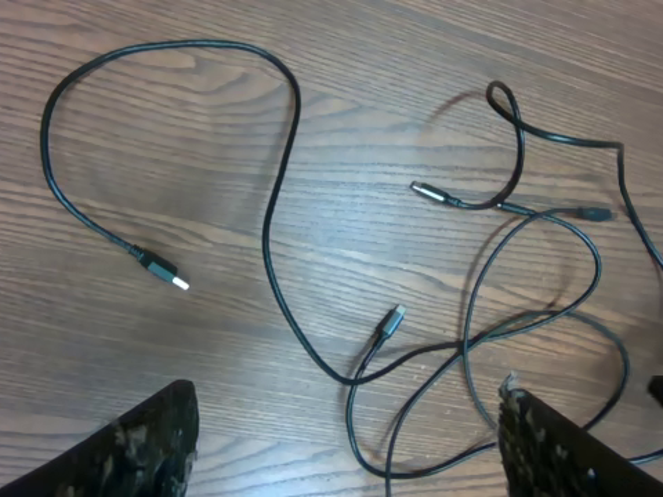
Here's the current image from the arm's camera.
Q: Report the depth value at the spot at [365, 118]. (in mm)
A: Around 370 millimetres.
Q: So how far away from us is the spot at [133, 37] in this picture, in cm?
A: 34.0 centimetres, roughly.
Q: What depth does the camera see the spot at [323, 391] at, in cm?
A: About 37.2 centimetres.
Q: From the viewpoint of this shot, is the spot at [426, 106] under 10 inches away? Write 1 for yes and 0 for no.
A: 0
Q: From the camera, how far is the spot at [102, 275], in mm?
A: 340 millimetres.
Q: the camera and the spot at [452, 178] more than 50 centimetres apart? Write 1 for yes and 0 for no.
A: 0
